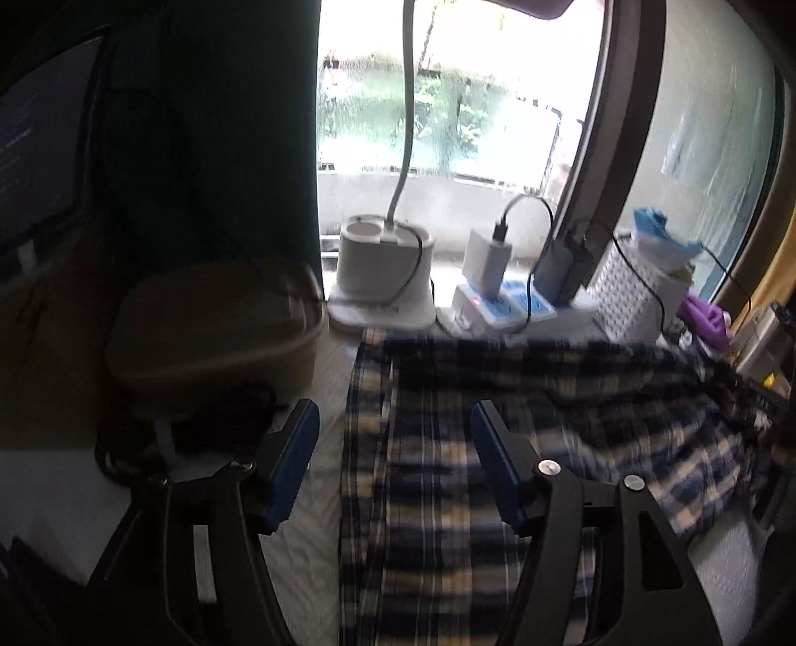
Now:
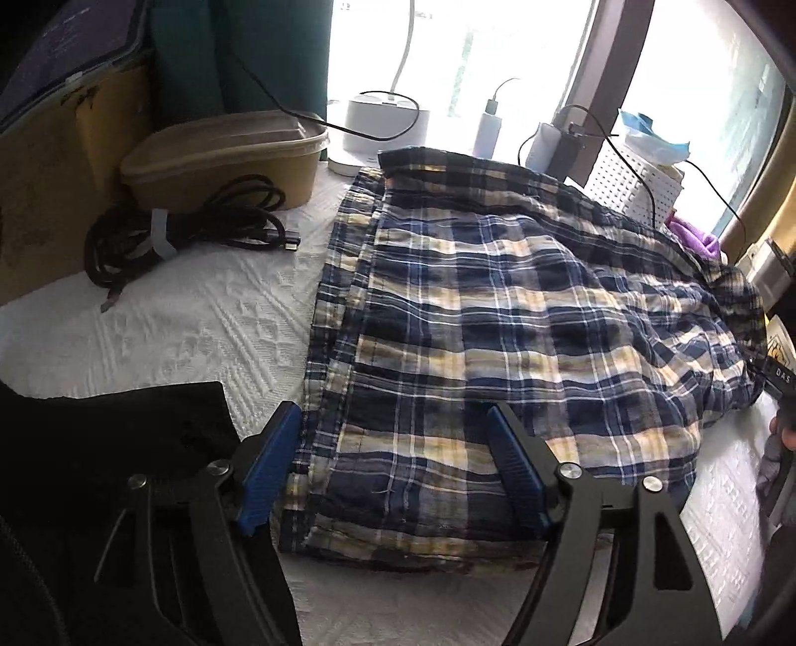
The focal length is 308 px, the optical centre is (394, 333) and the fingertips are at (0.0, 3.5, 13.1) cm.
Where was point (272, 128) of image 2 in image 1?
[269, 316]
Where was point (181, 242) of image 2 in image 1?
[188, 446]
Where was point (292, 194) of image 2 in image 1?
[296, 385]
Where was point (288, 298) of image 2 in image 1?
[311, 522]
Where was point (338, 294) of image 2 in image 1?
[359, 528]
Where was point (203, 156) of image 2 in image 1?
[203, 365]
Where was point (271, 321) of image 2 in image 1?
[301, 547]
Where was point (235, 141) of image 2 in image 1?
[233, 341]
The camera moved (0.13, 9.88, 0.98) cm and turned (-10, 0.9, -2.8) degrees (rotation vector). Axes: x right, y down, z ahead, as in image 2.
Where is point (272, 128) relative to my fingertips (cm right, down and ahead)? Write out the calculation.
In image 1: (269, 316)
Lens distortion: too large to triangulate
Depth ≈ 17.7 cm
Right of the camera ≈ -9.1 cm
Down from the camera ≈ -15.2 cm
From the fingertips = (right, down, depth) − fingertips = (-9.1, -15.2, 17.7) − (0.0, 3.5, 13.1) = (-9.1, -18.7, 4.6) cm
If I closed now, would that point be between the fingertips? no
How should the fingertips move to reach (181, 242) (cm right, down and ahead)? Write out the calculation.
In image 1: (188, 446)
Lens distortion: too large to triangulate
Depth ≈ 16.0 cm
Right of the camera ≈ -14.0 cm
Down from the camera ≈ -5.9 cm
From the fingertips = (right, down, depth) − fingertips = (-14.0, -5.9, 16.0) − (0.0, 3.5, 13.1) = (-14.0, -9.4, 2.9) cm
If I closed now, would that point be between the fingertips? no
